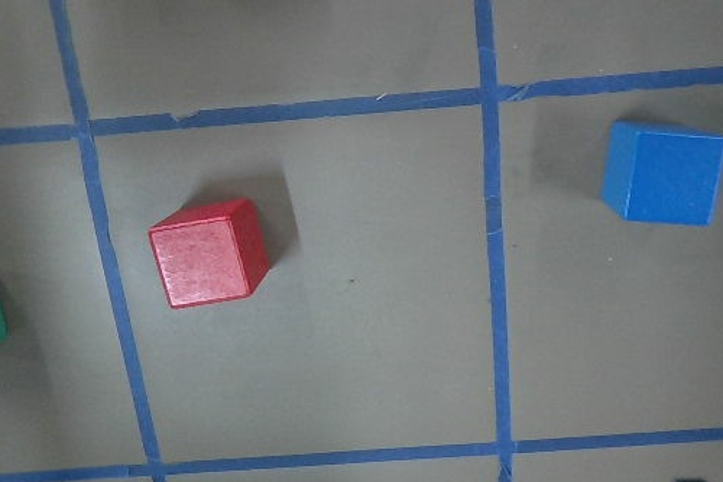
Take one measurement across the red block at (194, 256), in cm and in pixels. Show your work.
Actual size ≈ 6.2 cm
Edges: (157, 263), (262, 244)
Size in the image = √((262 − 157)² + (263 − 244)²) = 107 px
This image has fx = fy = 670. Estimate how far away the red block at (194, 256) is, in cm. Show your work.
Depth = focal length × actual size ÷ size in the image = 670 × 6.2 ÷ 107 = 38.8 cm
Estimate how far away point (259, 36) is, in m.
0.388
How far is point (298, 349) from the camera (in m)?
0.445
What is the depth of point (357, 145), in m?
0.405
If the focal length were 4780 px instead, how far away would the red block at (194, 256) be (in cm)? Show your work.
Depth = focal length × actual size ÷ size in the image = 4780 × 6.2 ÷ 107 = 277.0 cm
